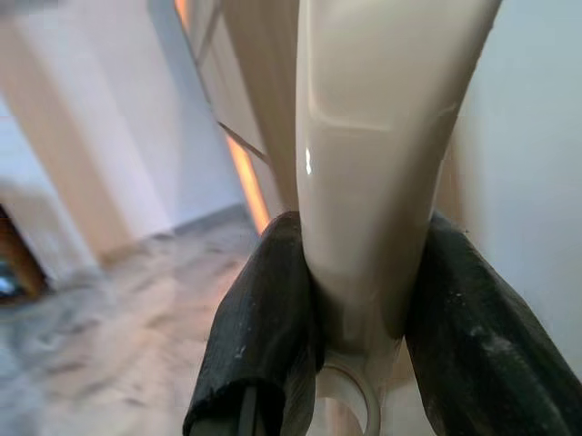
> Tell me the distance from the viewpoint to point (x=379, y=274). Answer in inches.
2.4 inches
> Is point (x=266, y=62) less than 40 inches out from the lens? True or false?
true
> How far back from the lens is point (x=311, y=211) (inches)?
2.4 inches
